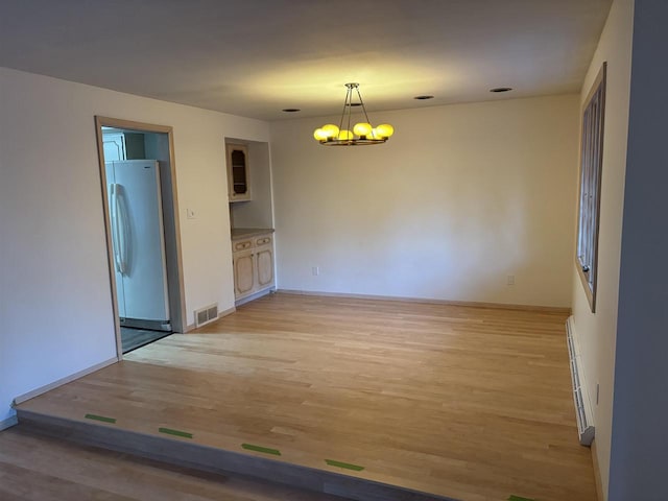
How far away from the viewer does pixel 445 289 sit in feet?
18.9

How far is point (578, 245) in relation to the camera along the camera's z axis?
14.1 ft

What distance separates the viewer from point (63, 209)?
3643mm

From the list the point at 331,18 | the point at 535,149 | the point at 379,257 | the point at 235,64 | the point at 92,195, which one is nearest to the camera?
the point at 331,18

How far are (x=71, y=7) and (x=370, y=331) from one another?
11.9ft

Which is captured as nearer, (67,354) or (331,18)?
(331,18)

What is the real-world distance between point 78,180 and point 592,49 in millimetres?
3844

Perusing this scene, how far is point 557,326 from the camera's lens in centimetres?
480

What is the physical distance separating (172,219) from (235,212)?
2006 mm

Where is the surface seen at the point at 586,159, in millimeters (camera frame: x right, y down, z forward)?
(2099, -760, 3980)

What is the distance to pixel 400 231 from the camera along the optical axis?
19.3ft

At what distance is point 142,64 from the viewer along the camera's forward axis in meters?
3.20

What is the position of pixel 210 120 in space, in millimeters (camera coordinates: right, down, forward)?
(-1354, -1423, 5234)

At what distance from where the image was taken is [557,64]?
11.8 ft

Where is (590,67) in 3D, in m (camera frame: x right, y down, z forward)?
(1.93, -1.38, 3.61)

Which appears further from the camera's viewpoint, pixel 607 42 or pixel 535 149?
pixel 535 149

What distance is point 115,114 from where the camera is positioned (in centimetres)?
407

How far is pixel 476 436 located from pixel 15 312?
3.16 m

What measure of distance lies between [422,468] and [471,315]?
9.90ft

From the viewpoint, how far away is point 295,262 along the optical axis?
6574 mm

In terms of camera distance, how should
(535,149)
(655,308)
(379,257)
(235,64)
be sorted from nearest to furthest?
(655,308)
(235,64)
(535,149)
(379,257)

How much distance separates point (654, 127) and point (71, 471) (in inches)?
135

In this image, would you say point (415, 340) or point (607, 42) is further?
point (415, 340)
